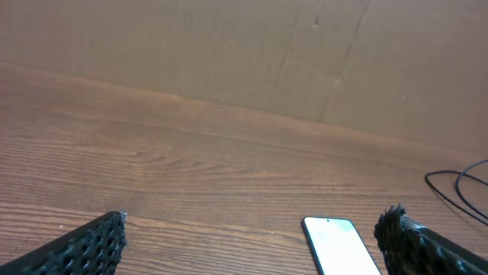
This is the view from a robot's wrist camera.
How far up or down in the gripper frame must the TCP shift to be aligned with the phone near (339, 251) (inches)? Use a full sentence.
According to the wrist camera, the phone near (339, 251) sits relative to the claw's center line at 7.3 in down.
In the direction the gripper is pointing, how far off is the phone near (339, 251) (inches)? Use a full sentence.
Moving straight along its axis, the tool tip reaches the level of the phone near (339, 251) after 5.5 in.
In order to align with the phone near (339, 251), should the arm translate left or right? Use a full sentence.
Horizontally, the phone near (339, 251) is offset from the gripper to the right.
